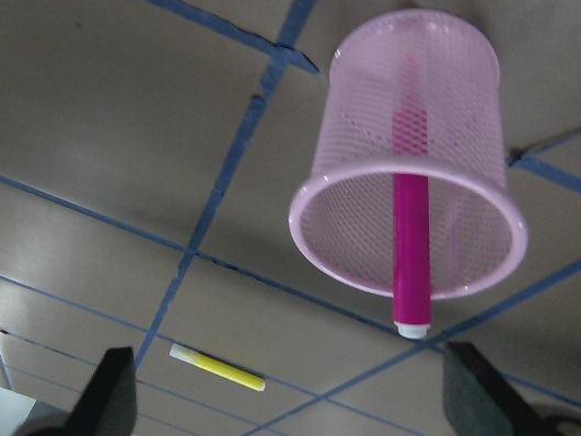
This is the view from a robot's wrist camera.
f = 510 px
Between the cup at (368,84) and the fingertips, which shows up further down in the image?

The fingertips are further down in the image.

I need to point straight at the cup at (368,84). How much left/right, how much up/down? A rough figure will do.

Right by 1 inch and up by 3 inches.

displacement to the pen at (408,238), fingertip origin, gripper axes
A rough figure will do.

Right by 2 inches, up by 1 inch and forward by 2 inches.

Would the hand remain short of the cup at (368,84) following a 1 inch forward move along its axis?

Yes.

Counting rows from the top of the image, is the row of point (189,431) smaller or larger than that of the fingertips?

The row number is larger for point (189,431).

